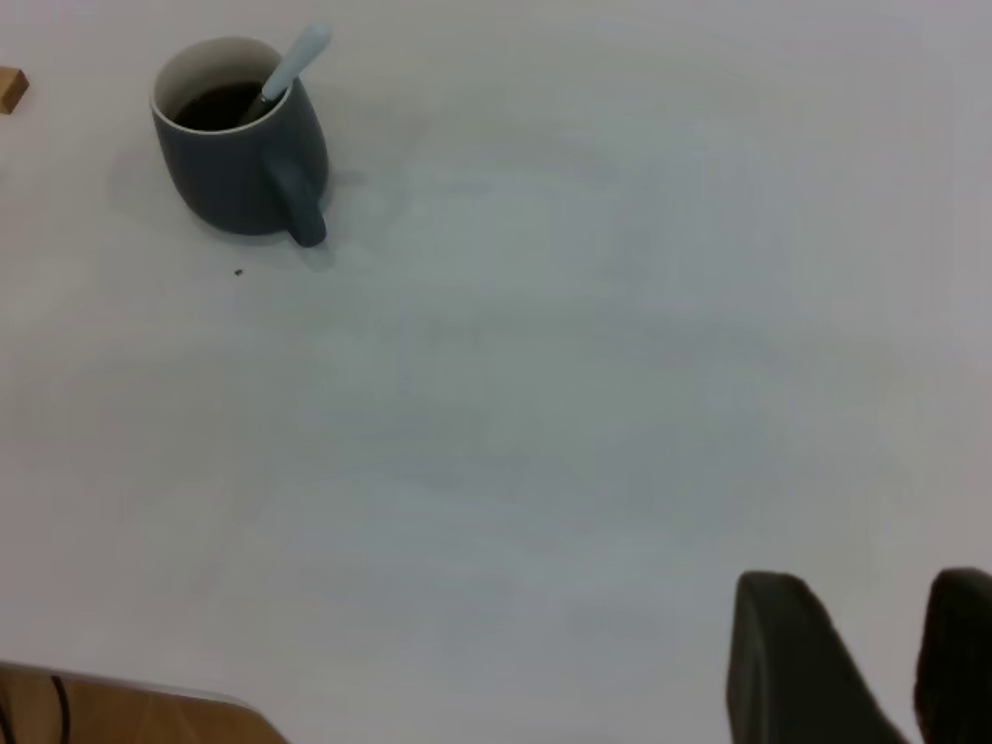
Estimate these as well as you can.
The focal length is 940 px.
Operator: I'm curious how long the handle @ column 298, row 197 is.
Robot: 5.9cm.
